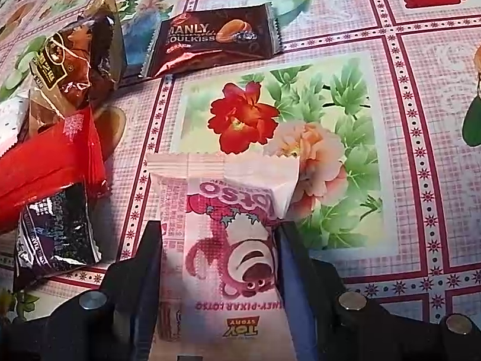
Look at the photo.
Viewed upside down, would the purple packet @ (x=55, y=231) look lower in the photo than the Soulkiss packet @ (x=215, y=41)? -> No.
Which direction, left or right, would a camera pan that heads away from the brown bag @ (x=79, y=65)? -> Right.
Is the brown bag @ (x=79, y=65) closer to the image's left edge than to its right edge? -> Yes.
